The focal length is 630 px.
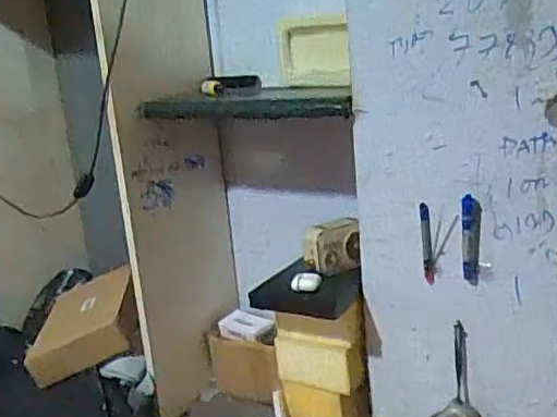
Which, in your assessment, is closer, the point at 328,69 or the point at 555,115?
the point at 555,115

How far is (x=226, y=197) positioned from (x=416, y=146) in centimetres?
51.1

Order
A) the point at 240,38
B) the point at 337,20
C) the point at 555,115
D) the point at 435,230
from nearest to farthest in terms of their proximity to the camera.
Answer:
the point at 555,115 → the point at 435,230 → the point at 337,20 → the point at 240,38

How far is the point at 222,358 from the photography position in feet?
4.32

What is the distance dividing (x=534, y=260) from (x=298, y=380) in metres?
0.46

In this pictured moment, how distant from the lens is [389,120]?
0.95 metres

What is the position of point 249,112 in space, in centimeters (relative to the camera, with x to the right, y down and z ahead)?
(-5.3, -17.4, 114.4)

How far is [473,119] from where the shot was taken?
2.983ft

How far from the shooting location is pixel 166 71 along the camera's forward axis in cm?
138.5

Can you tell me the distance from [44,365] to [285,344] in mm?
495

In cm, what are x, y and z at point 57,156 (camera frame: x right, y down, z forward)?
(-58.5, -13.9, 170.3)

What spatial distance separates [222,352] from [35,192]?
0.74 metres

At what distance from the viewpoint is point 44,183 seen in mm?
1715

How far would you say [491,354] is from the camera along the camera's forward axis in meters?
0.98

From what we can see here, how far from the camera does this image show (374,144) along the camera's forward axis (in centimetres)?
98.3

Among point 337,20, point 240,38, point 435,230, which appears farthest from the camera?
point 240,38

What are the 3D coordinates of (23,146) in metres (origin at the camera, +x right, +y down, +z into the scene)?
(-0.648, -0.159, 1.641)

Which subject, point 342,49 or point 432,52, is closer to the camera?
point 432,52

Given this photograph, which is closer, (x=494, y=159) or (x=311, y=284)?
(x=494, y=159)

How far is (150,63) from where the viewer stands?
1.39m

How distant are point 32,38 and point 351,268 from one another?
920 mm

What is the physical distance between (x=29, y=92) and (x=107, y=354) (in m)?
0.69

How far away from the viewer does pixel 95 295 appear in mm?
1434
